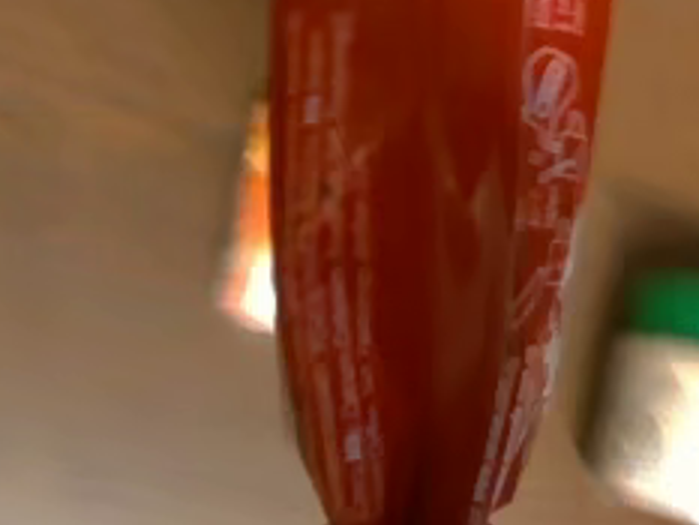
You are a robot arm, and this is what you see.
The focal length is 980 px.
pixel (x=352, y=403) depth value: 7.9 cm
more remote of pixel (x=25, y=382) and pixel (x=532, y=106): pixel (x=25, y=382)
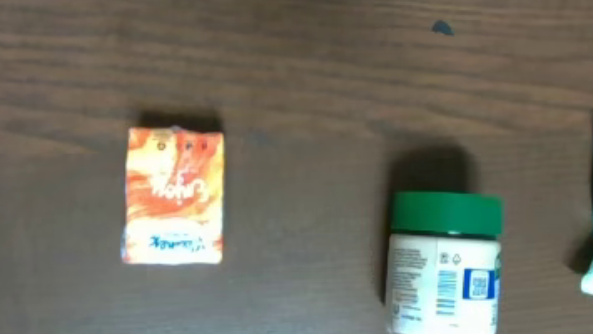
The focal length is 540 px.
pixel (x=107, y=44) depth value: 34.3 cm
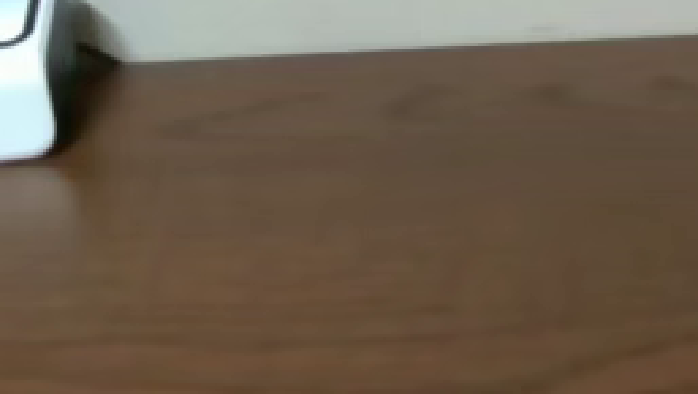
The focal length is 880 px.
pixel (x=126, y=365) depth value: 35.9 cm
